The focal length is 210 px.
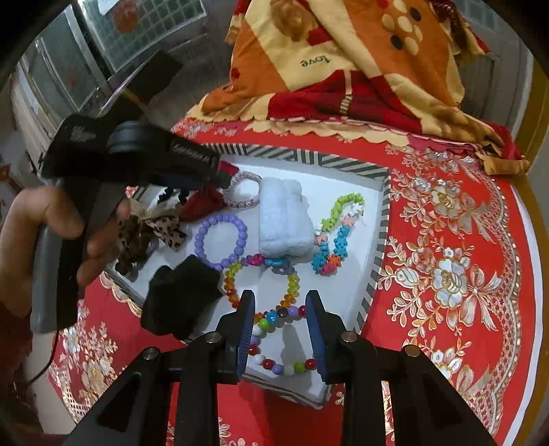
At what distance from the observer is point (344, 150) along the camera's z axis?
271 mm

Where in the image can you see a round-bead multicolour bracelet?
(275,367)

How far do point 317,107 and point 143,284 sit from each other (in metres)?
0.384

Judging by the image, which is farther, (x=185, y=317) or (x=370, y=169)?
(x=370, y=169)

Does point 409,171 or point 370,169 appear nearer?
point 370,169

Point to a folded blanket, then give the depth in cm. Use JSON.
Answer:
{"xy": [343, 69], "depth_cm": 28.7}

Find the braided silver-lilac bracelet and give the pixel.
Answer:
(245,192)

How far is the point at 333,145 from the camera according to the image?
0.280 m

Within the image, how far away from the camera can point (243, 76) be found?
35.2 cm

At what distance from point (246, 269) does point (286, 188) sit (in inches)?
3.45

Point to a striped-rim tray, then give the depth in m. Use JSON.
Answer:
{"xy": [309, 158], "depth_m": 0.231}

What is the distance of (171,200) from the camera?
0.924 feet

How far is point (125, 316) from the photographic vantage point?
20.9 centimetres

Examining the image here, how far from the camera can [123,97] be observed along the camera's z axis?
79 mm

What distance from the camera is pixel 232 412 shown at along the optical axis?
0.466 feet

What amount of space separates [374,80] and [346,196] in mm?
267

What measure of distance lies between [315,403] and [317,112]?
397mm

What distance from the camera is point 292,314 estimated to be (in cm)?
17.4

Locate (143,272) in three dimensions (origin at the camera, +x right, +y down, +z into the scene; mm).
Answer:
(-171, 38, 232)

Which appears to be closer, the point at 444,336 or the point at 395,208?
the point at 444,336

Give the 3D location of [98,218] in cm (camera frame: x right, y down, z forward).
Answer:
(-11.8, -1.7, 10.2)
